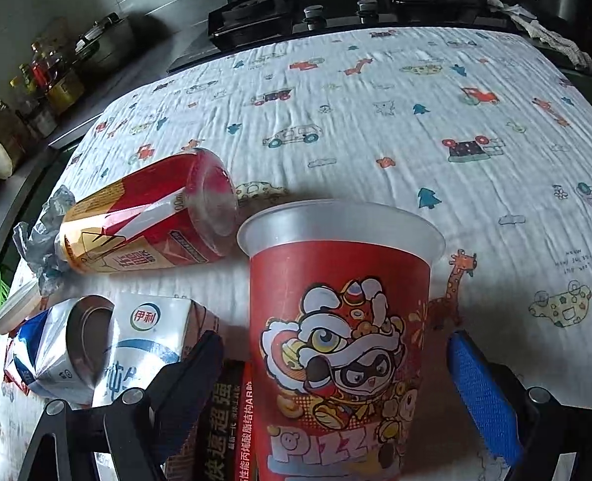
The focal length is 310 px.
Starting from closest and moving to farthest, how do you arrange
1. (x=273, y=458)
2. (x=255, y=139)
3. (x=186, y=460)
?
(x=273, y=458) → (x=186, y=460) → (x=255, y=139)

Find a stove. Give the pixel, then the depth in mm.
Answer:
(333,7), 558 mm

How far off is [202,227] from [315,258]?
9.5 centimetres

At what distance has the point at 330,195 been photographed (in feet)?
0.71

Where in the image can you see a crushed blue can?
(60, 354)

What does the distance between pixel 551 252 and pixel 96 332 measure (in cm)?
29.0

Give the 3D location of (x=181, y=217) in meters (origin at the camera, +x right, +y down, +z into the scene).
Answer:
(-0.064, -0.013, 0.162)

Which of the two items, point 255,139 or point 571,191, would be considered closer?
point 571,191

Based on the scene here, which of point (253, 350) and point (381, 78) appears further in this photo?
point (381, 78)

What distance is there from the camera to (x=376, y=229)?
0.320 ft

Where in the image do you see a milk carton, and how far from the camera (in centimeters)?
(145, 350), 14.0 centimeters

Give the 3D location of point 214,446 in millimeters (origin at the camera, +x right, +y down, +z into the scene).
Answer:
(-45, 102, 126)

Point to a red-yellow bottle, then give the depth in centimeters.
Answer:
(145, 216), 16.5 centimeters

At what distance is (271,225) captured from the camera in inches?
4.26

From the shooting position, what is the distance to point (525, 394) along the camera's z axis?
59 millimetres

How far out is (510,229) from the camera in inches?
6.45

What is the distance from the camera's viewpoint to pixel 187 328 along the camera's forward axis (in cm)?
14.2

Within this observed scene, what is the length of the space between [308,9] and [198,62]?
0.24 metres

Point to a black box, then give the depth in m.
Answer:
(227, 458), 0.121 m

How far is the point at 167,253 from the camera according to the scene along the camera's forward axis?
0.18 m

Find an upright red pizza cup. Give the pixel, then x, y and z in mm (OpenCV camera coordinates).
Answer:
[338,359], at (12, 36, 88)

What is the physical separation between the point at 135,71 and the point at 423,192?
2.747 ft

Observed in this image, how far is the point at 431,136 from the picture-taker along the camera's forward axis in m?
0.23
